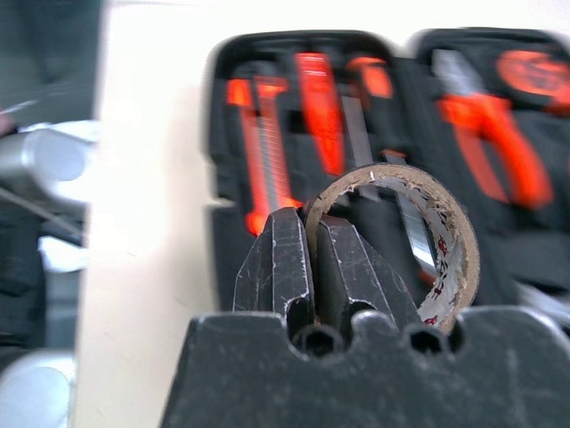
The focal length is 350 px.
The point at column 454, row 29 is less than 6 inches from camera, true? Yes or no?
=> no
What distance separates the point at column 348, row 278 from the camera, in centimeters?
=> 6.5 centimeters
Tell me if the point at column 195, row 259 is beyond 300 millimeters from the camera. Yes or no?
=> no
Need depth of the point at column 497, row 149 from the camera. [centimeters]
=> 23.8 centimeters
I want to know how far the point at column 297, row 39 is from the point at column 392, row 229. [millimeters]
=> 158 millimeters
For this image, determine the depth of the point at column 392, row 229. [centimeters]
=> 20.6 centimeters
